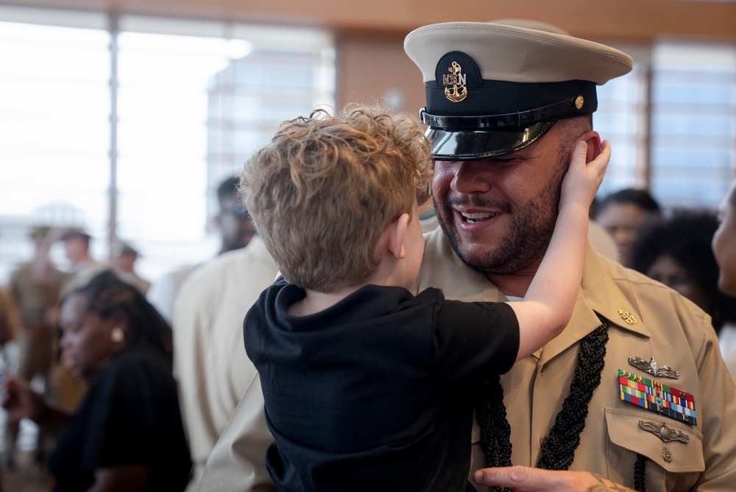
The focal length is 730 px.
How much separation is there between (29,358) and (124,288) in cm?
390

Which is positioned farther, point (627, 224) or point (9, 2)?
point (9, 2)

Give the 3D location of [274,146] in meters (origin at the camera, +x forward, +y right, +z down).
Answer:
(1.19, -0.15, -0.16)

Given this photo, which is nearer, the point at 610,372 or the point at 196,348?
the point at 610,372

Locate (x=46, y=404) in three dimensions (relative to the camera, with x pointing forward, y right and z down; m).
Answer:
(3.11, -1.37, 0.68)

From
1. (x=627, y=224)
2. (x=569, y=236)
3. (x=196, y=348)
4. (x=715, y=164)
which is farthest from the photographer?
(x=715, y=164)

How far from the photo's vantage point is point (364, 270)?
3.87ft

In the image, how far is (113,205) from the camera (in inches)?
288

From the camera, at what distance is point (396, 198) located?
1.19 meters

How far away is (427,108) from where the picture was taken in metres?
1.63

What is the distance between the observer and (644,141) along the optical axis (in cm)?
813

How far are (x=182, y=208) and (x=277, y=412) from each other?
6.50 meters

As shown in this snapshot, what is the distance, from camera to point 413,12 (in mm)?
7125

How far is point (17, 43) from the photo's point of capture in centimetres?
702

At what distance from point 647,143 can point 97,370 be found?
6.91 meters

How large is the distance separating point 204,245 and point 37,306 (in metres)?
1.72

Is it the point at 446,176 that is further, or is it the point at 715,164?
the point at 715,164

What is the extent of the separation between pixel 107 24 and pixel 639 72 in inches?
220

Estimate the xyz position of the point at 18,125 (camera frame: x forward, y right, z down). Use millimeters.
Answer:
(7207, -3464, -1191)

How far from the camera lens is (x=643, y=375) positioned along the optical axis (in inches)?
58.1

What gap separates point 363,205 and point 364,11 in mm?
6398

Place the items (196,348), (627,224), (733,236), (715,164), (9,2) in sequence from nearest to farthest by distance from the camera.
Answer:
1. (733,236)
2. (196,348)
3. (627,224)
4. (9,2)
5. (715,164)

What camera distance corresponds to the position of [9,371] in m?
6.24
